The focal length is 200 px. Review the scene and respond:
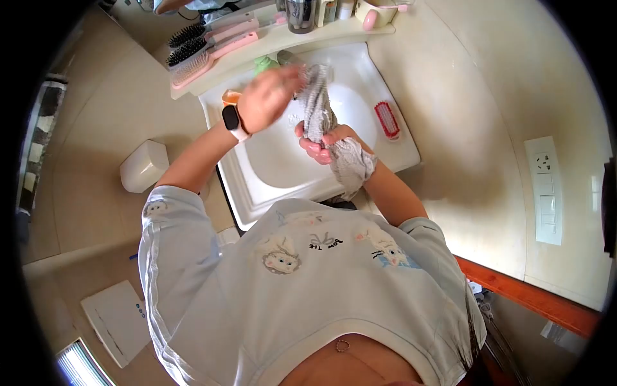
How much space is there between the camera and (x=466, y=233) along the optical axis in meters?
0.462

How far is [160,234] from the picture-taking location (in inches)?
7.76

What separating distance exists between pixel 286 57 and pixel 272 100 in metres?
0.353

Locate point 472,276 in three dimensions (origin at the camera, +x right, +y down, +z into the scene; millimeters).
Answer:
(489, 224, 449)

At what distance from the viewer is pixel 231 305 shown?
0.535 ft

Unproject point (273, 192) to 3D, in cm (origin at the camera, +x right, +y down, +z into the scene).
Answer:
(-13.4, -4.0, 58.8)

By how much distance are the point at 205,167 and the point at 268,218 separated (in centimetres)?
15.3

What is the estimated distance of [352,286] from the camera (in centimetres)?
19.3

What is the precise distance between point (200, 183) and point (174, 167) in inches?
2.05

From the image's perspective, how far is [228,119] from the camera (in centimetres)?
24.5

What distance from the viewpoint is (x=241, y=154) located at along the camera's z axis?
58.5cm

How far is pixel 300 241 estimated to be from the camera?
0.259 meters

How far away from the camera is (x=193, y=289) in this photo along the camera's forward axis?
0.162m

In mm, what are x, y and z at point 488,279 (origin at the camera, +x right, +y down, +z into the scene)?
(497, 215, 379)

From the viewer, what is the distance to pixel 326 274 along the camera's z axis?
8.26 inches

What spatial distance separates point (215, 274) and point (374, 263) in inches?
7.29
